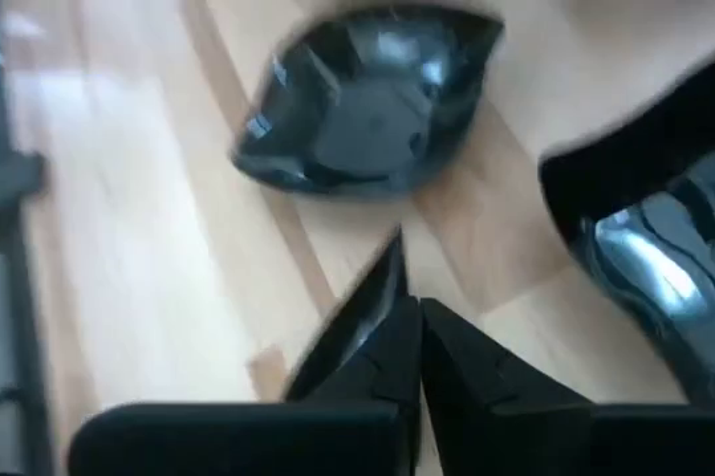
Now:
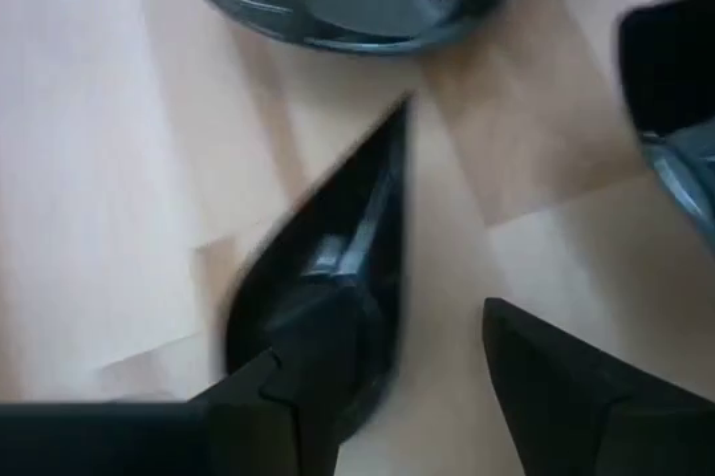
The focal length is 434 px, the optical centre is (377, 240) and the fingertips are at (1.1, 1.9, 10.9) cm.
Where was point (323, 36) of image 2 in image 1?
[331, 184]
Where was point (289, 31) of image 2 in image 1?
[306, 188]
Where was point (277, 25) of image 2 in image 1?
[297, 185]
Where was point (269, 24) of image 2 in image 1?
[291, 184]
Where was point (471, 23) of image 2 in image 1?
[443, 157]
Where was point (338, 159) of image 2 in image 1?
[356, 280]
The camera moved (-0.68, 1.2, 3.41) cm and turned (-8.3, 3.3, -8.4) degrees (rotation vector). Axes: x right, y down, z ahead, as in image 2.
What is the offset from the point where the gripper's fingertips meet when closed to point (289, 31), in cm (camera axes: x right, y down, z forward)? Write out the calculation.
In image 1: (306, 188)
Lens distortion: small
Corrected for the turn = (306, 188) rotated by (8.3, -3.3, 8.4) degrees = (291, 110)
Parallax in y = 110 - 31 = 79 px
Pixels from centre = 110 - 240 = -130 px
Depth = (focal length * move down - pixels from centre * move ahead) / parallax = (434 * 1.2 - (-130) * 3.41) / 79 = (520.8 - (-443.3)) / 79 = 964.1 / 79 = 12.2 cm
Right of the camera = (x - centre x) * depth / focal length = (289 - 377) * 12.2 / 434 = -2.5 cm
Down from the camera = (y - centre y) * depth / focal length = (31 - 240) * 12.2 / 434 = -5.9 cm
Offset = (right, down, depth) - fingertips = (-2.5, -5.9, 12.2) - (1.1, 1.9, 10.9) = (-3.6, -7.8, 1.3) cm
Between the fingers? no
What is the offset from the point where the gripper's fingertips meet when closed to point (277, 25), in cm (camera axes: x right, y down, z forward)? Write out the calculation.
In image 1: (297, 185)
Lens distortion: small
Corrected for the turn = (297, 185) rotated by (8.3, -3.3, 8.4) degrees = (282, 105)
Parallax in y = 105 - 25 = 80 px
Pixels from centre = 105 - 240 = -135 px
Depth = (focal length * move down - pixels from centre * move ahead) / parallax = (434 * 1.2 - (-135) * 3.41) / 80 = (520.8 - (-460.35)) / 80 = 981.15 / 80 = 12.3 cm
Right of the camera = (x - centre x) * depth / focal length = (277 - 377) * 12.3 / 434 = -2.8 cm
Down from the camera = (y - centre y) * depth / focal length = (25 - 240) * 12.3 / 434 = -6.1 cm
Offset = (right, down, depth) - fingertips = (-2.8, -6.1, 12.3) - (1.1, 1.9, 10.9) = (-3.9, -8.0, 1.4) cm
Between the fingers? no
